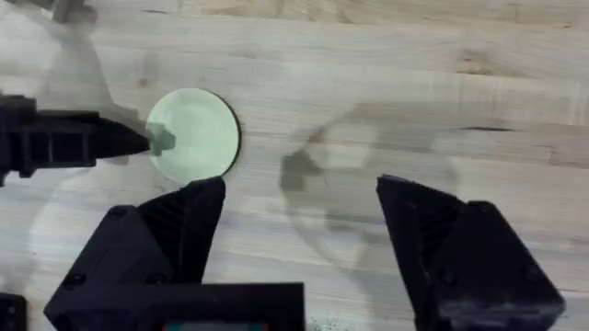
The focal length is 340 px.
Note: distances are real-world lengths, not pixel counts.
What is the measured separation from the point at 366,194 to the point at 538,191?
0.187 m

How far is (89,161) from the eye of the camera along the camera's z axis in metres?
0.300

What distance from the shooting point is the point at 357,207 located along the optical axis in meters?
0.392

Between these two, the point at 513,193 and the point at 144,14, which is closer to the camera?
the point at 513,193

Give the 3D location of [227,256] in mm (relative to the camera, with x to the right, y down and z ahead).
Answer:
(-87, 119, 414)

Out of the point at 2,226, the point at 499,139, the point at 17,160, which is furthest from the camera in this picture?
the point at 2,226

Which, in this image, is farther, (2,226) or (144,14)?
(2,226)

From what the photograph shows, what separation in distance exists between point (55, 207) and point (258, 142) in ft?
0.918

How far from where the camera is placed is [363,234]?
0.394m

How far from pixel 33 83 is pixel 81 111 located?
0.401 ft

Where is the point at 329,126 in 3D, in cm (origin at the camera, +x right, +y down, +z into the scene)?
(3.5, -3.9, 38.8)

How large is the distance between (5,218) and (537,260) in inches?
25.86

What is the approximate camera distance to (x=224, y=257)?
0.414 metres

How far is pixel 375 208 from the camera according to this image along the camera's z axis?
39.0 cm

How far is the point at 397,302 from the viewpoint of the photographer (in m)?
0.396

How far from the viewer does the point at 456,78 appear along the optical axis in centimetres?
37.0

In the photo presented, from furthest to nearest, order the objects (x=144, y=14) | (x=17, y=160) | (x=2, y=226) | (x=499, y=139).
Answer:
(x=2, y=226), (x=144, y=14), (x=499, y=139), (x=17, y=160)

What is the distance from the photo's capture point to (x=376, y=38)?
1.230ft

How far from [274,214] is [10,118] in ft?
0.858

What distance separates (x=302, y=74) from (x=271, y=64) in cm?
3.8

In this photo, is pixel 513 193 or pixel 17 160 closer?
pixel 17 160

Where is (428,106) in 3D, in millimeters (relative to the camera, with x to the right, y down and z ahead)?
(145, -61, 375)

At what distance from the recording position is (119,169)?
41.9 cm
